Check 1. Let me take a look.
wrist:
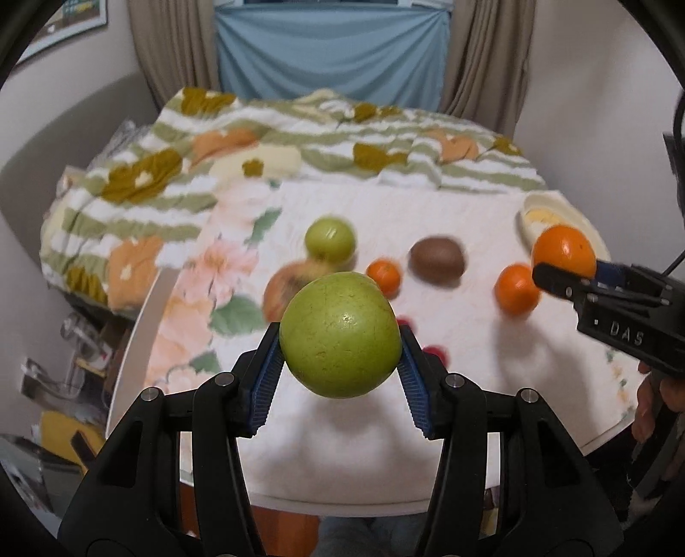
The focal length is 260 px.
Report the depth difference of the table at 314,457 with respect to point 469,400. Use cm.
10.5
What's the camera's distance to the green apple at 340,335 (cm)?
8.4
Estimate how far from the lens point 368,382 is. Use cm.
8.5
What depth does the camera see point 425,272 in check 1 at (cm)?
26.6
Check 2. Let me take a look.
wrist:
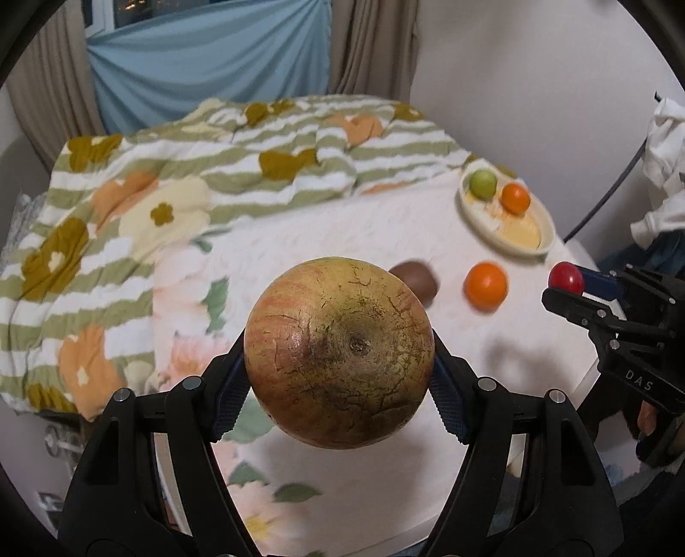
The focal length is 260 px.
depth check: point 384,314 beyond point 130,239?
No.
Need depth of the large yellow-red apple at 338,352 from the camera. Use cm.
6.9
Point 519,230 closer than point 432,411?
No.
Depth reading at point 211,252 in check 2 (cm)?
31.3
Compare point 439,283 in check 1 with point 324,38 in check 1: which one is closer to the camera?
point 439,283 in check 1
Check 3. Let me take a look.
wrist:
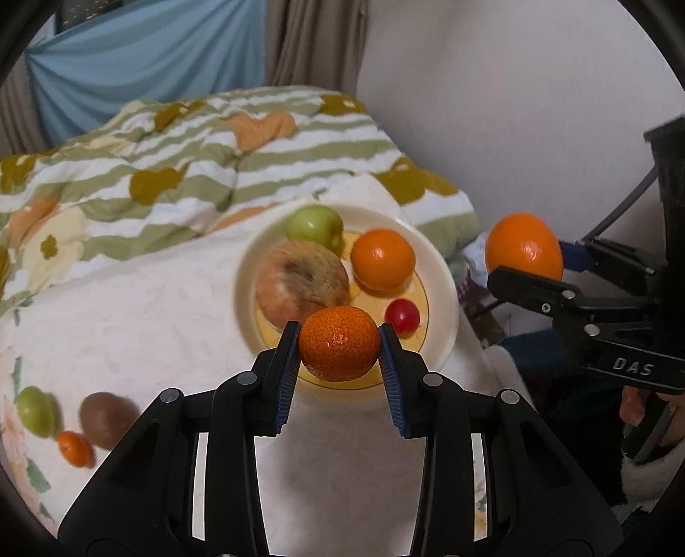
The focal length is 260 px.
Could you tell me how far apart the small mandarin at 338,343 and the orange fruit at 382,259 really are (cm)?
13.2
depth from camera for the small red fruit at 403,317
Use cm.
21.1
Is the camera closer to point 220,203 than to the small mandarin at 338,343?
No.
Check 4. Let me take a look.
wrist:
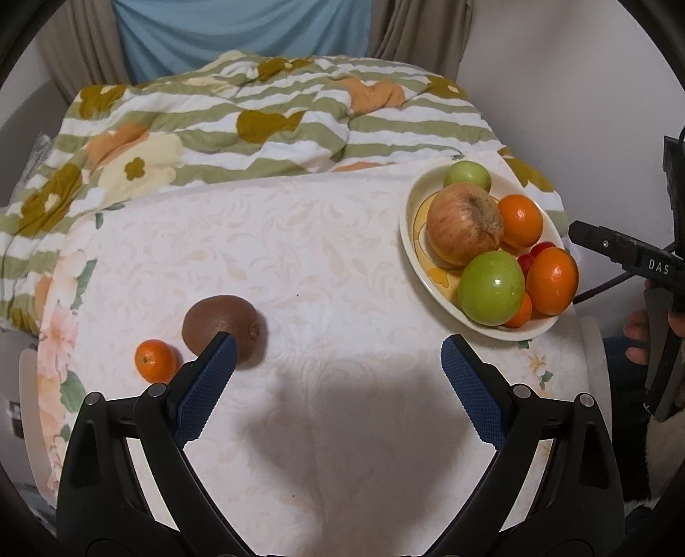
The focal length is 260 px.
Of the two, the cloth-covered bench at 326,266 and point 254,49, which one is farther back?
point 254,49
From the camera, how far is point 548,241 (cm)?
22.2
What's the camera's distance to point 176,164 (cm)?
53.5
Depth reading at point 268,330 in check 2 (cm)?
7.2
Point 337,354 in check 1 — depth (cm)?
8.2
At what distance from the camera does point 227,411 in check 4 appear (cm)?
16.5
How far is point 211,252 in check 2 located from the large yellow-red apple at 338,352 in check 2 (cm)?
29.9
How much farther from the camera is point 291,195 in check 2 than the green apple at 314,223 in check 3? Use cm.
38.9
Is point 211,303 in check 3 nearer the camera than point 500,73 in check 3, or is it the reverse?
point 211,303 in check 3
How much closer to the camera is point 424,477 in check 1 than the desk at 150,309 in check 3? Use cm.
5.5
